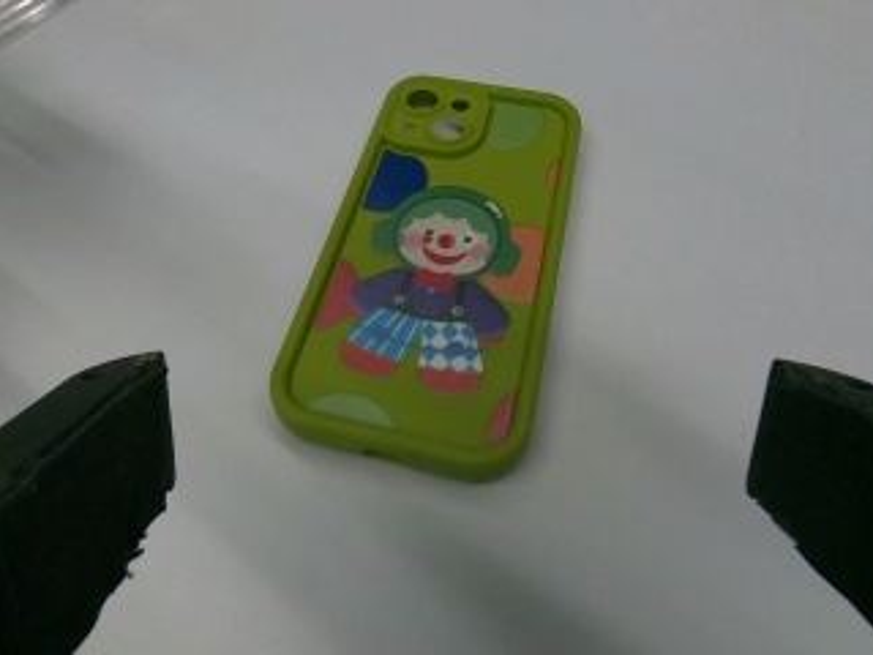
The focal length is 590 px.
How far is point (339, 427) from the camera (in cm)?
16.2
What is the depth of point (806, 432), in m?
0.078
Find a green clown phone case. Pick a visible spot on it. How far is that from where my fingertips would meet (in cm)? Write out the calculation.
Where the fingertips would meet: pixel (447, 373), depth ≈ 11.2 cm
Green clown phone case: pixel (407, 375), depth ≈ 17.1 cm
Forward = object depth − fingertip depth = 17.1 − 11.2 = 5.9 cm
Right of the fingertips ≈ -0.7 cm
Down from the fingertips ≈ 0.5 cm
Total distance = √(forward² + right² + down²) = √(5.9² + (-0.7)² + 0.5²) = 6.0 cm
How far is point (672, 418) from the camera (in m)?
0.170
